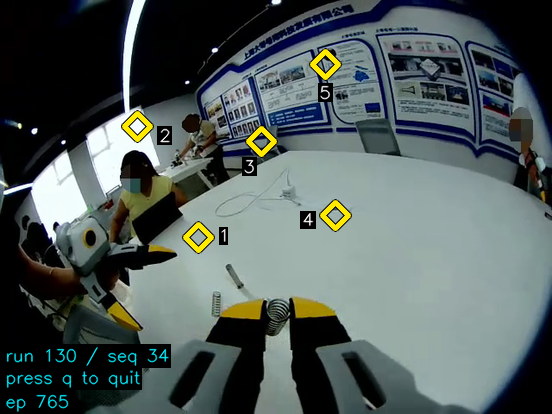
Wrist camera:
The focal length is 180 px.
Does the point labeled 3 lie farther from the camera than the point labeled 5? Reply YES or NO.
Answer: YES
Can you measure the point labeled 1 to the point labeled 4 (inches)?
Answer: 16 in
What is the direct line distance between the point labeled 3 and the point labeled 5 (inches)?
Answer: 73 in
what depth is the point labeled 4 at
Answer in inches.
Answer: 18 in
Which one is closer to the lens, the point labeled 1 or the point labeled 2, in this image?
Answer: The point labeled 1
